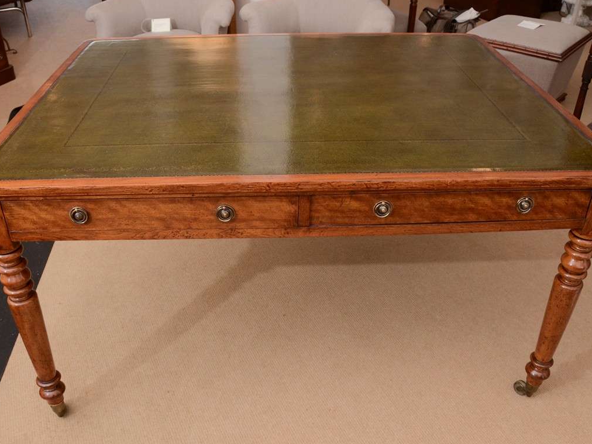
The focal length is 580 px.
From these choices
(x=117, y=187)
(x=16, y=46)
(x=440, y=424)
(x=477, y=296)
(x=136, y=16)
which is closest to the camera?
(x=117, y=187)

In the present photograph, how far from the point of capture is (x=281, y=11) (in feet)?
11.7

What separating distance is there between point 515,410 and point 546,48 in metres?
2.42

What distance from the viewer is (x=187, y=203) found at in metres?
1.52

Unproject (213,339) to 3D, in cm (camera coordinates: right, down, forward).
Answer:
(-31, 44, 216)

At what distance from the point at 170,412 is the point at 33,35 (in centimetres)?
491

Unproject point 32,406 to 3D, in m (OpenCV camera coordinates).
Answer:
(-0.87, 0.61, 1.90)

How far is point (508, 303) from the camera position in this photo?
7.71ft

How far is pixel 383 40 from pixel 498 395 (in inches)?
59.6

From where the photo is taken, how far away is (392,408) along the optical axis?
1.91 m

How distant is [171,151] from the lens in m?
1.60

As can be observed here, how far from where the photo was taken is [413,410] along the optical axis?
1905mm

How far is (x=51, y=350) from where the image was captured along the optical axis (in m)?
1.86

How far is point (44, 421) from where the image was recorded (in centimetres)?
185

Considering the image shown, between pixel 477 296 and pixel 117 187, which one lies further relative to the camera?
pixel 477 296

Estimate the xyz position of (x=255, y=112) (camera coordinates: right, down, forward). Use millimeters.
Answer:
(-129, -347, 1834)

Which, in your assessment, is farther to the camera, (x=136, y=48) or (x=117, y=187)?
(x=136, y=48)

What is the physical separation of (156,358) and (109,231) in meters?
0.70

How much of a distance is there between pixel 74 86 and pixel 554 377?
77.5 inches

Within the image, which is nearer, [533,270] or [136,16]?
[533,270]

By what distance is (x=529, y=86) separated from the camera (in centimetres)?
203

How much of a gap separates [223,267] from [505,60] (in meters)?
1.42

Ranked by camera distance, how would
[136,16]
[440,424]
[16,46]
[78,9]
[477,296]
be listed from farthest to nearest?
[78,9] > [16,46] > [136,16] > [477,296] > [440,424]
